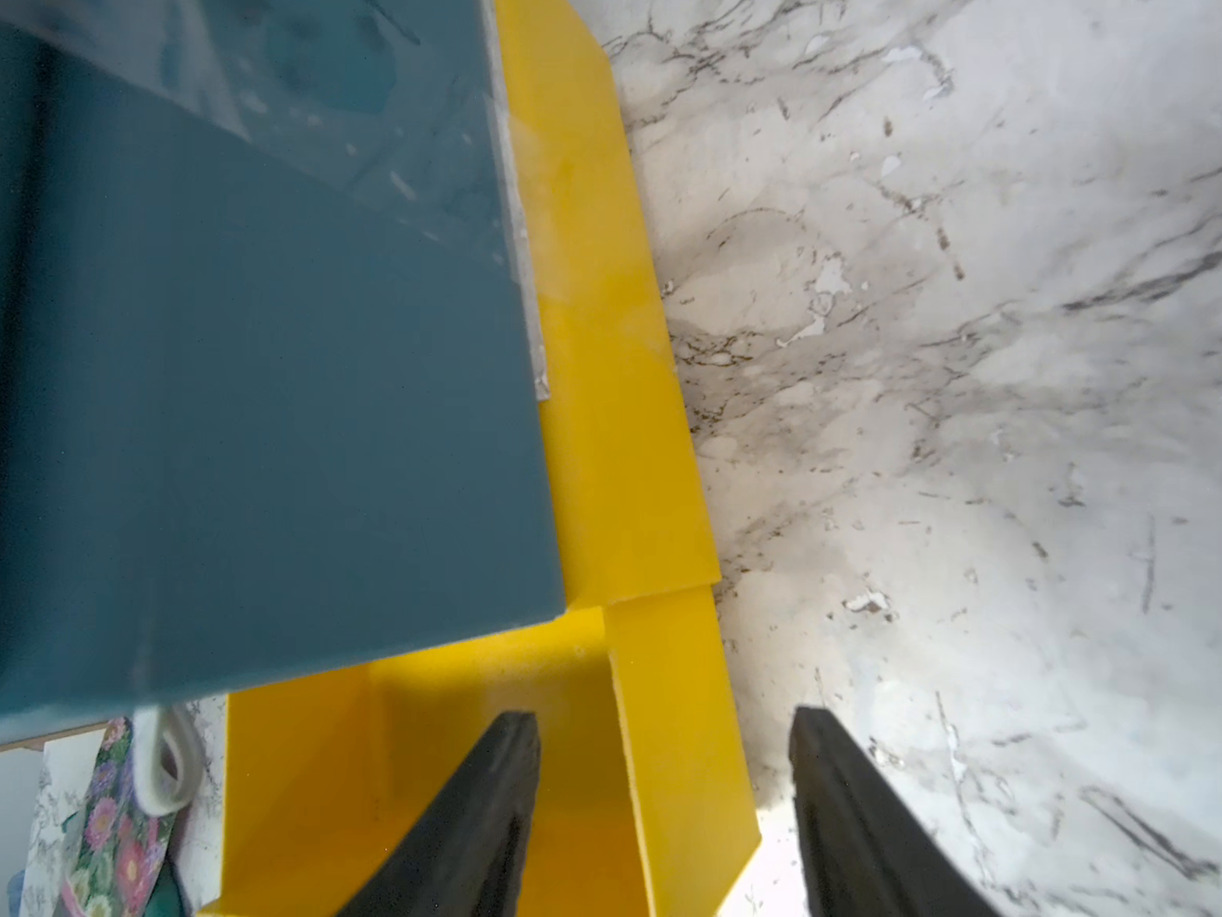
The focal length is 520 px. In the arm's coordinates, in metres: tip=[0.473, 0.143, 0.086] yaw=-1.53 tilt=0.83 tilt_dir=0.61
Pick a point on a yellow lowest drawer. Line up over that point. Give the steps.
Yellow lowest drawer: at (350, 743)
Where the gripper would land: (776, 674)
Error right in the picture: about -0.185 m
Error up in the picture: about -0.043 m
Picture right, in the arm's axes = (cos(yaw), sin(yaw)) = (cos(-1.53), sin(-1.53)) = (0.041, -0.999)
Picture up, in the arm's axes = (-sin(yaw), cos(yaw)) = (0.999, 0.041)
Move = error right * picture right + error up * picture up = -0.185 * (0.041, -0.999) + (-0.043) * (0.999, 0.041) = (-0.051, 0.183) m
Target = tip + move = (0.473, 0.143) + (-0.051, 0.183) = (0.422, 0.326) m
Distance to move = sqrt((-0.051)^2 + 0.183^2) = 0.190 m
Lined up before the move (within 0.02 m)? 0.190 >= 0.02, so no
